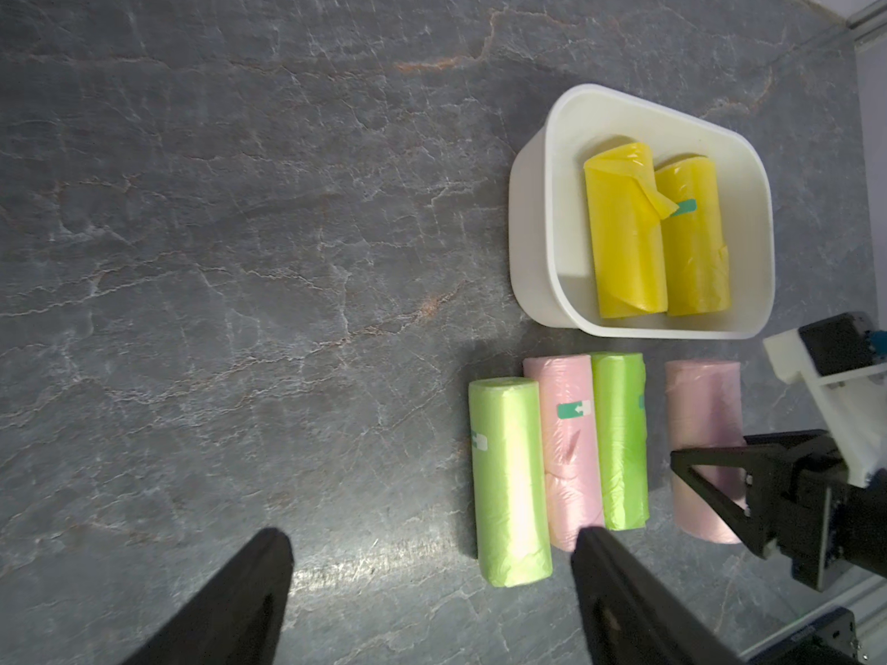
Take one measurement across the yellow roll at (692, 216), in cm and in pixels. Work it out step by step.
True size ≈ 12.2 cm
Opposite edges: (687, 159), (701, 312)
Apparent size = sqrt((701 - 687)^2 + (312 - 159)^2) = 154 px
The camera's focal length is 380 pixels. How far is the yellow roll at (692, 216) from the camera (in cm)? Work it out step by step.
Distance from the camera = focal length * true size / apparent size = 380 * 12.2 / 154 = 30.1 cm
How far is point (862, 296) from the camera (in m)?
0.52
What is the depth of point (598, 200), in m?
0.32
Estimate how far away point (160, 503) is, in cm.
21.6
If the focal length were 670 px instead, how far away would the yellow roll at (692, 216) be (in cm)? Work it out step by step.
Distance from the camera = focal length * true size / apparent size = 670 * 12.2 / 154 = 53.1 cm
